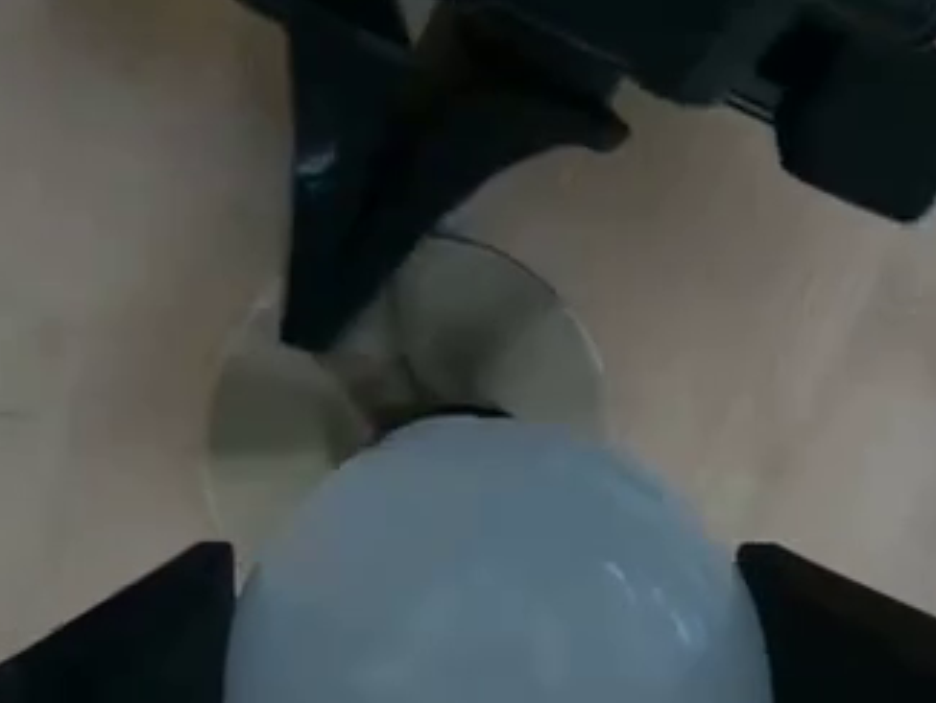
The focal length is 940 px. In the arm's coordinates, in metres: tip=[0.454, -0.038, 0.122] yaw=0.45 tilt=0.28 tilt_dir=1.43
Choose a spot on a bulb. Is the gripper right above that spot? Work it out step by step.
Bulb: at (488, 672)
Where the gripper would land: (479, 576)
Gap right in the picture ~ -0.004 m
Gap up in the picture ~ -0.004 m
Picture right, in the arm's axes = (cos(yaw), sin(yaw)) = (cos(0.45), sin(0.45)) = (0.900, 0.435)
Picture up, in the arm's axes = (-sin(yaw), cos(yaw)) = (-0.435, 0.900)
Move = gap right * picture right + gap up * picture up = -0.004 * (0.900, 0.435) + (-0.004) * (-0.435, 0.900) = (-0.002, -0.005) m
Target = tip + move = (0.454, -0.038) + (-0.002, -0.005) = (0.452, -0.043) m
Length of the move = sqrt((-0.002)**2 + (-0.005)**2) = 0.005 m
Lined up (within 0.02 m)? 0.005 < 0.02, so yes
